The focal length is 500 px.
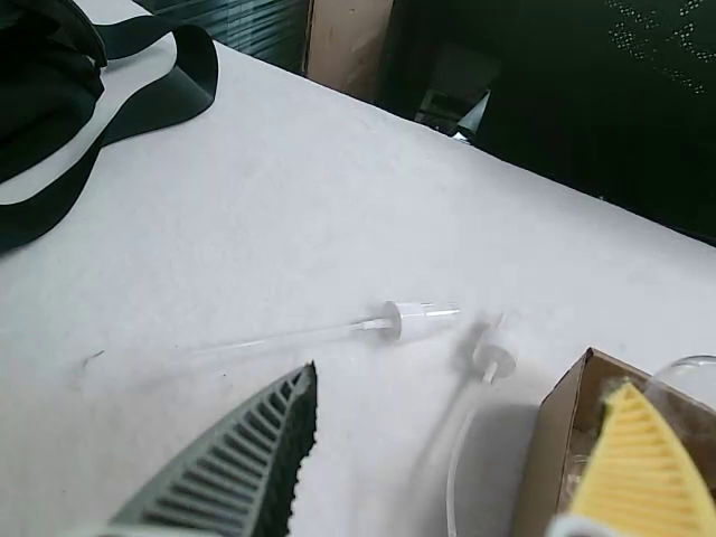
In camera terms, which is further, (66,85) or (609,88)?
(609,88)

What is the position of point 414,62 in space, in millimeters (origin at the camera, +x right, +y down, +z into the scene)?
(159, -607, 1483)

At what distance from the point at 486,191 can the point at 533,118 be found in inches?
8.57

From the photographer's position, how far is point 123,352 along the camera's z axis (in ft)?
0.793

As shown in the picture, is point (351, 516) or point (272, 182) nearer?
point (351, 516)

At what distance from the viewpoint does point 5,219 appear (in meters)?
0.265

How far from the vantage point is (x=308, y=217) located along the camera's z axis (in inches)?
13.13

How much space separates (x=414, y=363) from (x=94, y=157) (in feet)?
0.757

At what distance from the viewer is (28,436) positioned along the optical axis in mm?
208

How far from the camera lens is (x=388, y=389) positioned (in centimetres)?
25.7

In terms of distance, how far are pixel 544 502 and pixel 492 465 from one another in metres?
0.044

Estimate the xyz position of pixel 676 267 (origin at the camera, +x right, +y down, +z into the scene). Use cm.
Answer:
(23.7, -0.1, 38.1)

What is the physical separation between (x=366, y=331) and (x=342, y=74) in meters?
0.949

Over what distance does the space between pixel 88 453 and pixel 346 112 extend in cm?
32.7

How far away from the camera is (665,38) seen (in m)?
0.442

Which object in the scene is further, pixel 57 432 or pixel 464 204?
pixel 464 204

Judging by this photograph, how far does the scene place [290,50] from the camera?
39.38 inches

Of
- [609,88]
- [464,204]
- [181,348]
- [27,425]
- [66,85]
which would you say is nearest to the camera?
[27,425]

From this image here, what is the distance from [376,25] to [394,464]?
42.75 inches

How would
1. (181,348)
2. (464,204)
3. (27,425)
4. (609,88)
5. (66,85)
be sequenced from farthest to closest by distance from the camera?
(609,88) → (464,204) → (66,85) → (181,348) → (27,425)

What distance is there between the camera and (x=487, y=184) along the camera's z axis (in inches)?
15.95

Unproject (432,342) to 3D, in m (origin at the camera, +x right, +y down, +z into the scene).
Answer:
(0.041, 0.041, 0.284)

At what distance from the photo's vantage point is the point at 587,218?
0.401 metres
